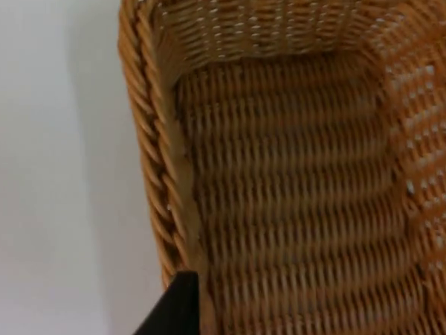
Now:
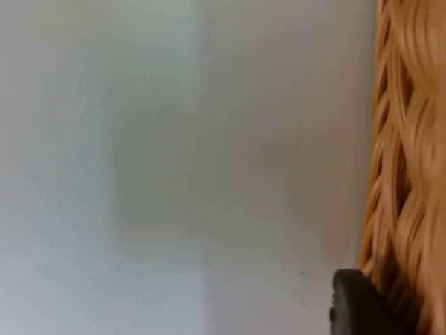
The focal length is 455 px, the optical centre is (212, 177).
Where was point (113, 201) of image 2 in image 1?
[33, 231]
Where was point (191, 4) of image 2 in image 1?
[70, 137]
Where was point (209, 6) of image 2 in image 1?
[78, 137]
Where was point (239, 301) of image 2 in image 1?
[107, 285]
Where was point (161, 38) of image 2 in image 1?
[56, 152]
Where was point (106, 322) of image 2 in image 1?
[29, 300]
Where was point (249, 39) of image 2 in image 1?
[99, 150]
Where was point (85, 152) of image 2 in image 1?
[19, 207]
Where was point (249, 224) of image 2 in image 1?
[108, 240]
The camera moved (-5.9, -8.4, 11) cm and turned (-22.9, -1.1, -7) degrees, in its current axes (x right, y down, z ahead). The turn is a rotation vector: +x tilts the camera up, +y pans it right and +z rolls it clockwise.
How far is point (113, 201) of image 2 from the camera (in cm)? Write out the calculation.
Same point in image 1: (33, 231)
Lens distortion: small
Without the rotation = (33, 231) rotated by (22.9, 1.1, 7) degrees = (42, 23)
Parallax in y = 23 - 201 = -178 px
Pixels from centre = 23 - 177 = -154 px
Depth = (focal length * move down - pixels from centre * move ahead) / parallax = (455 * (-8.4) - (-154) * 11) / (-178) = (-3822 - (-1694)) / (-178) = -2128 / (-178) = 12.0 cm
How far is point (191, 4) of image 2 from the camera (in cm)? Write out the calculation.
Same point in image 1: (70, 137)
Lens distortion: small
Without the rotation = (70, 137) rotated by (22.9, 1.1, 7) degrees = (80, -83)
Parallax in x = 80 - 191 = -111 px
Pixels from centre = 80 - 212 = -132 px
Depth = (focal length * move right - pixels from centre * move ahead) / parallax = (455 * (-5.9) - (-132) * 11) / (-111) = (-2684.5 - (-1452)) / (-111) = -1232.5 / (-111) = 11.1 cm
